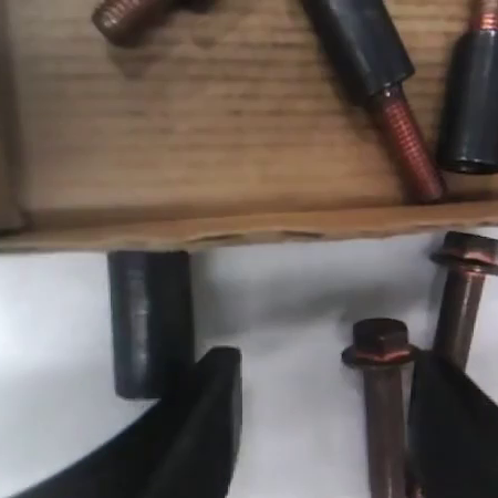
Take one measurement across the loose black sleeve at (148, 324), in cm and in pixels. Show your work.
True size ≈ 1.7 cm
Edges: (112, 326), (192, 322)
Size in pixels = √((192 - 112)² + (326 - 322)²) = 80 px
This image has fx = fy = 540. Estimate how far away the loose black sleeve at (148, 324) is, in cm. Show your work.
Distance = focal length · true size / size in pixels = 540 · 1.7 / 80 = 11.5 cm
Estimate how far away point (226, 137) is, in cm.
13.5
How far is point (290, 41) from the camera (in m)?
0.139
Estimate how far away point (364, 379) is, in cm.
14.6
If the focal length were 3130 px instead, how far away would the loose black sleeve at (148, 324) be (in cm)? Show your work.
Distance = focal length · true size / size in pixels = 3130 · 1.7 / 80 = 66.5 cm
